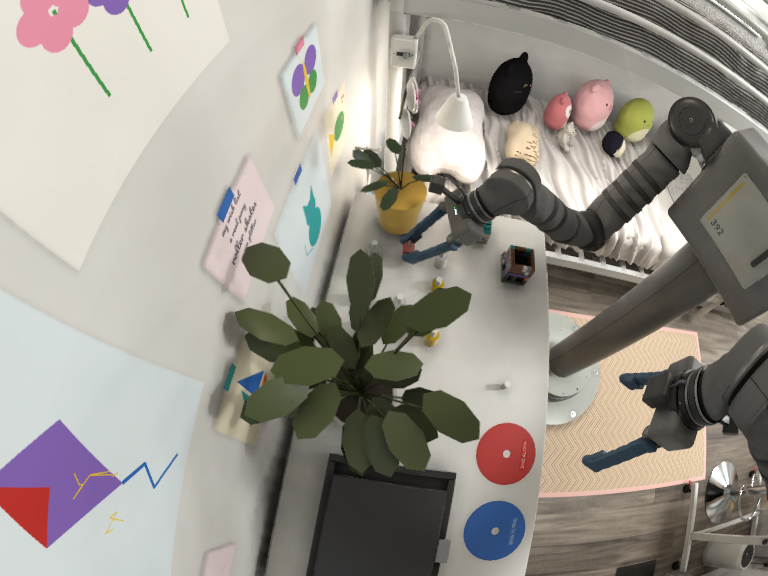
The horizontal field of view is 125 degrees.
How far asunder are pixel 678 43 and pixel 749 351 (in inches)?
31.61

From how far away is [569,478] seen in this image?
4.121ft

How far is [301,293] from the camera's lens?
586 mm

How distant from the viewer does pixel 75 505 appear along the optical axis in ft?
0.41

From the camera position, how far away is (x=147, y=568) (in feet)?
0.59

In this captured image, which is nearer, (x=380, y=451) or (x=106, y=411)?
(x=106, y=411)

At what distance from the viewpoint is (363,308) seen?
369 mm

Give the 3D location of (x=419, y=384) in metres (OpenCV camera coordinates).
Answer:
(0.066, 0.178, 0.633)

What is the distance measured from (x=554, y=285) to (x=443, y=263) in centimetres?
122.8

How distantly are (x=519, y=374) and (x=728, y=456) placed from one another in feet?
6.81

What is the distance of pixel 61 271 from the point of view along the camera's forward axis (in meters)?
0.12

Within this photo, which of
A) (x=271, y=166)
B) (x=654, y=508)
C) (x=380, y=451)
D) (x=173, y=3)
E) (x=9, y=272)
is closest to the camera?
(x=9, y=272)

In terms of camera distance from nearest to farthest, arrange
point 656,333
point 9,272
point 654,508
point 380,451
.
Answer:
point 9,272 → point 380,451 → point 654,508 → point 656,333

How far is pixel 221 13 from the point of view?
0.629ft

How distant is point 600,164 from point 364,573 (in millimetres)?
1780

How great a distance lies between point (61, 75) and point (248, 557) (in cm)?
63.5

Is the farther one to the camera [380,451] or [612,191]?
[612,191]

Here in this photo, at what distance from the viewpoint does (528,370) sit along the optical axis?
64.6cm

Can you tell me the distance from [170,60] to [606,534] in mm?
1988

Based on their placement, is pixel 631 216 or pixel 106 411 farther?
pixel 631 216

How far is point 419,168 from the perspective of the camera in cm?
120.8

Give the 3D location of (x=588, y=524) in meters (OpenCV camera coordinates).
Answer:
(0.927, 1.072, 1.154)

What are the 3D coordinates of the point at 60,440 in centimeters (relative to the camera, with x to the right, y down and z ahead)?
(-17.7, 8.4, 12.2)
